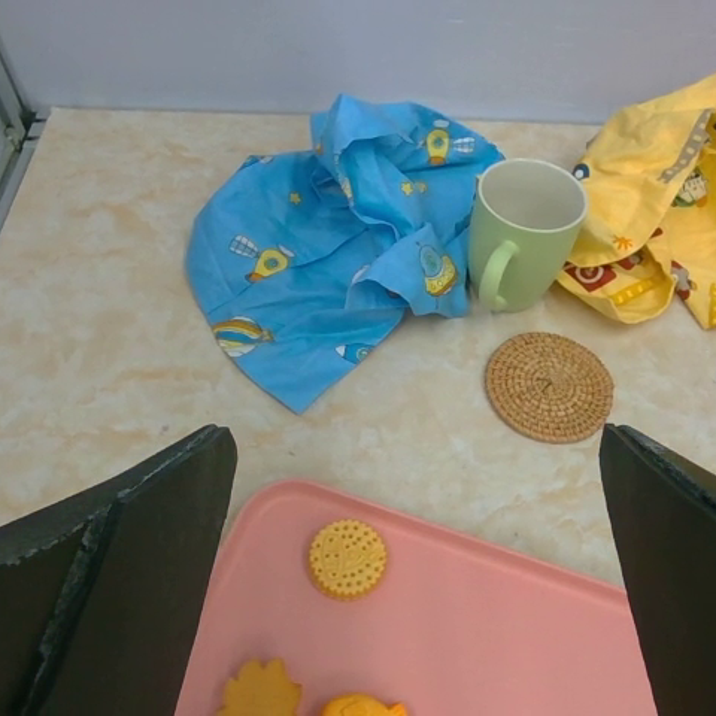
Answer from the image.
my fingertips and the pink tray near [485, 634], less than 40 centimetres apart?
Yes
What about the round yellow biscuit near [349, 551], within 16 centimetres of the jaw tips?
No
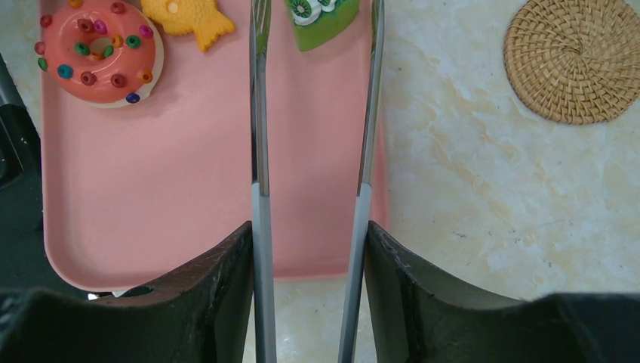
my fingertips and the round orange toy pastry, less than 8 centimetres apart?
No
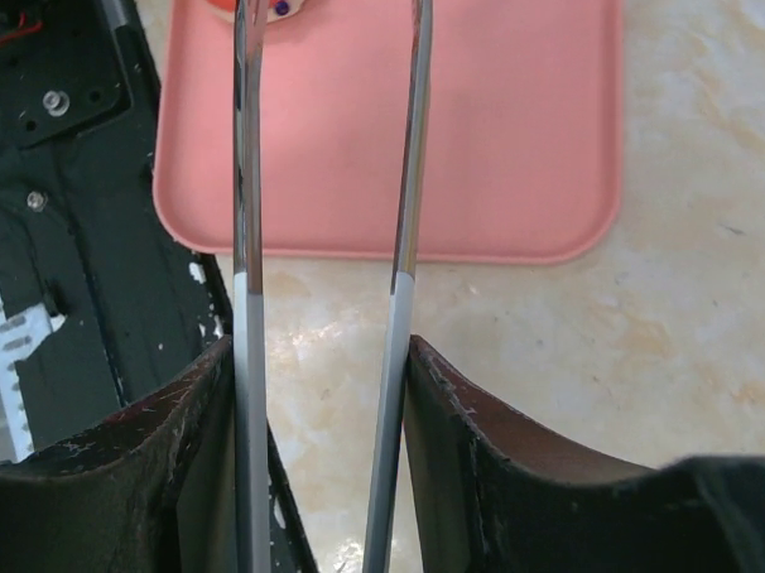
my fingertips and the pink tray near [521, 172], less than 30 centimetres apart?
Yes
